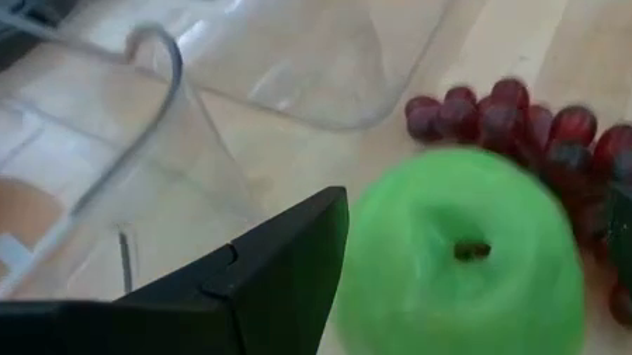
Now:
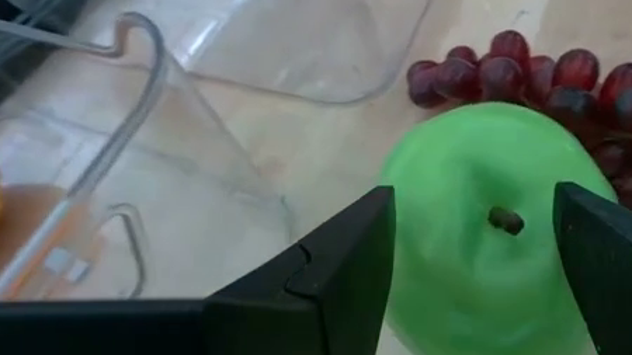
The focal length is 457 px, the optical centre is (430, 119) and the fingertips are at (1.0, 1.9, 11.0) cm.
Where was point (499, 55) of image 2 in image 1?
[500, 102]
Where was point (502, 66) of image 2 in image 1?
[502, 114]
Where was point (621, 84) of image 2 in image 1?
[616, 144]
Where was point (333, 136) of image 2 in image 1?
[326, 160]
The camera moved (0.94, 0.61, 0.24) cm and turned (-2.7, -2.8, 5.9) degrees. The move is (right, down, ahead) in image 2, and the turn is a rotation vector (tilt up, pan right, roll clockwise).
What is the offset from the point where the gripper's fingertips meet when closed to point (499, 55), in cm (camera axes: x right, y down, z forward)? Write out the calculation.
In image 1: (500, 102)
Lens distortion: small
With the camera's turn undone = (500, 102) rotated by (2.7, 2.8, -5.9) degrees = (520, 72)
Disparity in x = 520 − 499 = 21 px
Pixels from centre = 520 − 430 = 90 px
Depth = (focal length × move right − pixels from centre × move ahead) / disparity = (457 × 0.94 − 90 × 0.24) / 21 = (429.58 − 21.6) / 21 = 407.98 / 21 = 19.4 cm
Right of the camera = (x − centre x) × depth / focal length = (499 − 430) × 19.4 / 457 = 2.9 cm
Down from the camera = (y − centre y) × depth / focal length = (55 − 119) × 19.4 / 457 = -2.7 cm
From the fingertips = (right, down, depth) − fingertips = (2.9, -2.7, 19.4) − (1.0, 1.9, 11.0) = (1.9, -4.6, 8.4) cm
Would closing now pinch that exact spot? no
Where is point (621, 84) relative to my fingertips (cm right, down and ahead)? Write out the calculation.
In image 1: (616, 144)
Lens distortion: small
With the camera's turn undone = (616, 144) rotated by (2.7, 2.8, -5.9) degrees = (643, 102)
Disparity in x = 643 − 621 = 22 px
Pixels from centre = 643 − 430 = 213 px
Depth = (focal length × move right − pixels from centre × move ahead) / disparity = (457 × 0.94 − 213 × 0.24) / 22 = (429.58 − 51.12) / 22 = 378.46 / 22 = 17.2 cm
Right of the camera = (x − centre x) × depth / focal length = (621 − 430) × 17.2 / 457 = 7.2 cm
Down from the camera = (y − centre y) × depth / focal length = (84 − 119) × 17.2 / 457 = -1.3 cm
From the fingertips = (right, down, depth) − fingertips = (7.2, -1.3, 17.2) − (1.0, 1.9, 11.0) = (6.2, -3.2, 6.2) cm
Would closing now pinch that exact spot? no
